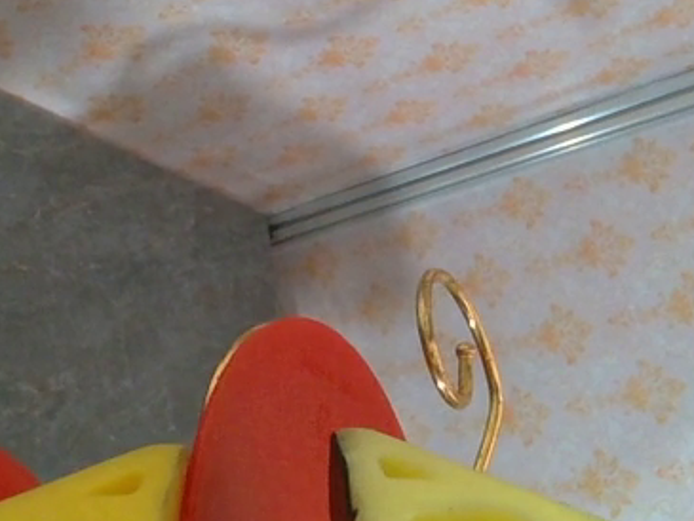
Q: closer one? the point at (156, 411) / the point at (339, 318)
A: point at (156, 411)
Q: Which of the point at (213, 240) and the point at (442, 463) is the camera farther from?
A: point at (213, 240)
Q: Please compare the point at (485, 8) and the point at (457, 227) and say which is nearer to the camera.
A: point at (485, 8)
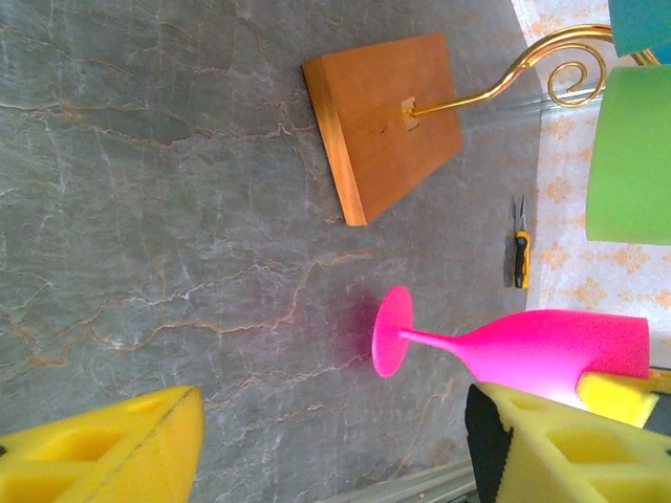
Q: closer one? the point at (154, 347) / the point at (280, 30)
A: point at (154, 347)
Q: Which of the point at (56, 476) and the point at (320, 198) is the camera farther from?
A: point at (320, 198)
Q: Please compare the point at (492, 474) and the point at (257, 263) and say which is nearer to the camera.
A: point at (492, 474)
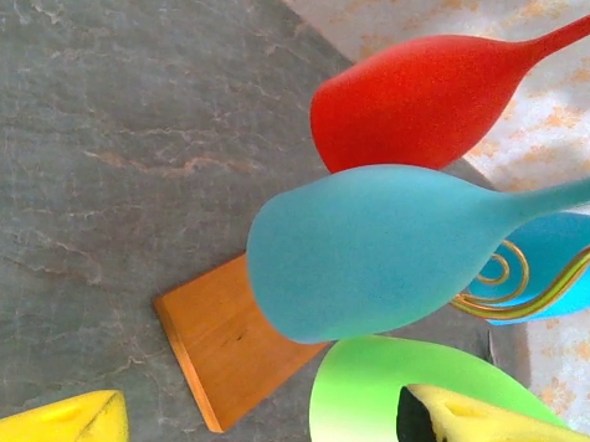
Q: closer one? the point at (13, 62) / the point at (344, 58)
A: point at (13, 62)
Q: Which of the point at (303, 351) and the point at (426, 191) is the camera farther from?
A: point at (303, 351)
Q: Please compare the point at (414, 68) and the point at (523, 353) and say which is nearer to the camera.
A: point at (414, 68)
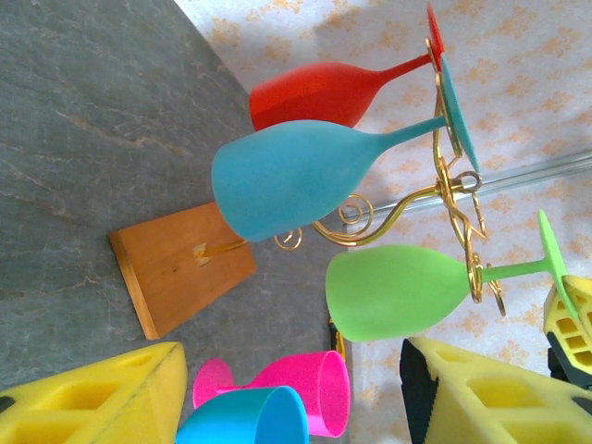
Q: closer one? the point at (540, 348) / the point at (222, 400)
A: point at (222, 400)
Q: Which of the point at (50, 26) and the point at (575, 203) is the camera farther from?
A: point at (575, 203)
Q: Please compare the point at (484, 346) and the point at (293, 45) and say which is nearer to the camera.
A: point at (293, 45)
